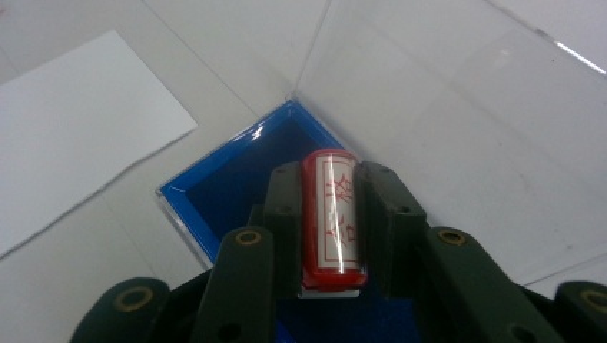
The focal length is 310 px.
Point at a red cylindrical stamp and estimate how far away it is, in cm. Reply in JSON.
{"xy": [334, 267], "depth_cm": 8.2}
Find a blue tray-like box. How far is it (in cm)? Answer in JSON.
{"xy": [209, 196], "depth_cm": 14.6}
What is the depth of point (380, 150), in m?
0.18
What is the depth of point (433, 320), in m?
0.07
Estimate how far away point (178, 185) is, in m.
0.15
